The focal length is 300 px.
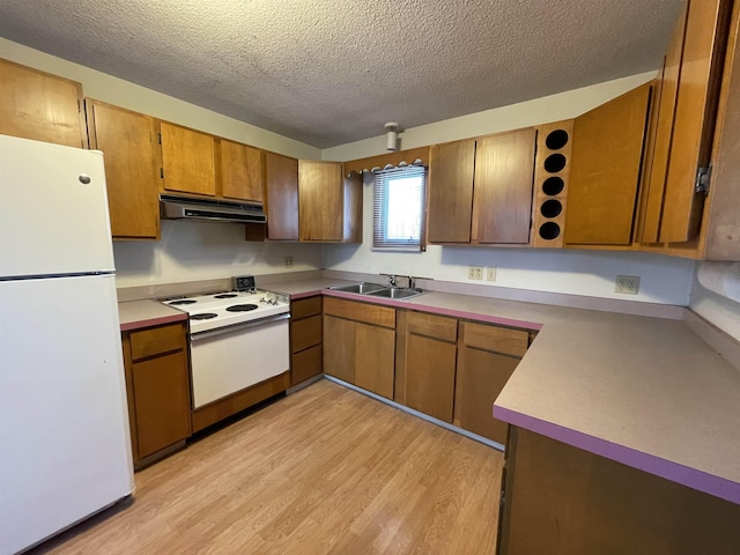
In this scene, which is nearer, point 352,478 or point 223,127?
point 352,478

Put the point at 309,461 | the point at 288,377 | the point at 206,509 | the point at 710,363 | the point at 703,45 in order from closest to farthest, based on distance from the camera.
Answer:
the point at 703,45 → the point at 710,363 → the point at 206,509 → the point at 309,461 → the point at 288,377

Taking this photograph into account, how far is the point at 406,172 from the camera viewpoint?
2803mm

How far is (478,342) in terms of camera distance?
1928 millimetres

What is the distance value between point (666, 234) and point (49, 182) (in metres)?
2.30

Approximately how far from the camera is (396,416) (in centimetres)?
233

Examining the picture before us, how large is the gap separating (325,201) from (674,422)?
272cm

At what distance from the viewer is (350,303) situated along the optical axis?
2.59 metres

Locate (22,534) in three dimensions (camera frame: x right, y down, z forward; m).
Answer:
(-1.42, 1.05, 1.21)

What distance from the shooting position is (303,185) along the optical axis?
2820mm

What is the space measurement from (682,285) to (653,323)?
1.00 ft

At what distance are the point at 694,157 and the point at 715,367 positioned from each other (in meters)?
0.83

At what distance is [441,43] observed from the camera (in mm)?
1557

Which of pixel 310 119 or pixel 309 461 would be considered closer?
pixel 309 461

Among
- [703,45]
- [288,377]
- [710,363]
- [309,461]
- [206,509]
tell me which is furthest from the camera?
[288,377]

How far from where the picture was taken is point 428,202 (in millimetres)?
2393

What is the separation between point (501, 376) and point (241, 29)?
7.85 feet

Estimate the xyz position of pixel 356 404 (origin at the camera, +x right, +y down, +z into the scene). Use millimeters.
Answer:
(-112, 1064, 2496)

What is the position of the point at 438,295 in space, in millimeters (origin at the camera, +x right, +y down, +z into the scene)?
(574, 149, 2477)

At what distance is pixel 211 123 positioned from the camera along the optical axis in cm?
247

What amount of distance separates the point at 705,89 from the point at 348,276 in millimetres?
2843

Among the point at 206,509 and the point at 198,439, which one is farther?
the point at 198,439

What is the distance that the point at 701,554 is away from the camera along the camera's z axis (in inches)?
26.7
